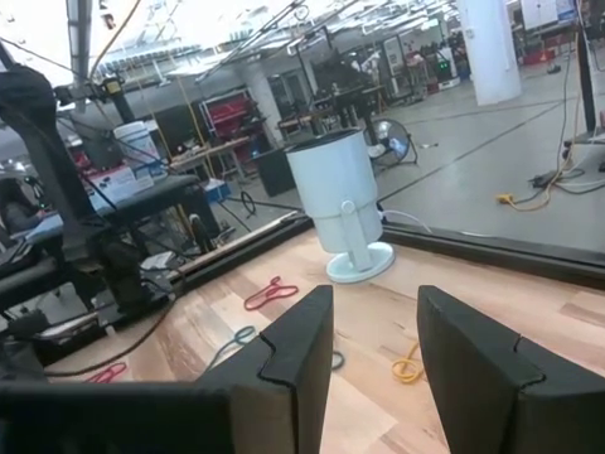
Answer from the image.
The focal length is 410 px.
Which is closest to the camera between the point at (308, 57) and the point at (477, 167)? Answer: point at (477, 167)
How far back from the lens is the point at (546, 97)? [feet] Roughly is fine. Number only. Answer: 13
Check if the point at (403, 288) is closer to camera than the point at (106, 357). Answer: Yes
